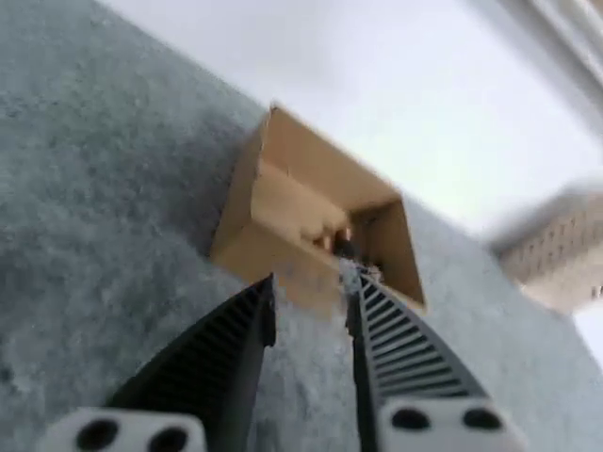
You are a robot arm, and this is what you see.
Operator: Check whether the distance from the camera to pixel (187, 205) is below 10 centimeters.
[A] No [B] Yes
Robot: A
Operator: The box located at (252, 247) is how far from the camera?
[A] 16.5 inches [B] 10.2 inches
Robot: B
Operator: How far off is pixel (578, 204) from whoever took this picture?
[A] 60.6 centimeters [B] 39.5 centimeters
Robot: A
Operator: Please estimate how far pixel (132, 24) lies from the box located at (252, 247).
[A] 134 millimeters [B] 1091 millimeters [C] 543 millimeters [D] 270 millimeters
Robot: D
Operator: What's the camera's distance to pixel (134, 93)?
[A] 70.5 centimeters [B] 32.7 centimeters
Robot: B
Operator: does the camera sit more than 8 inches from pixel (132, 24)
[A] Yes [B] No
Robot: A
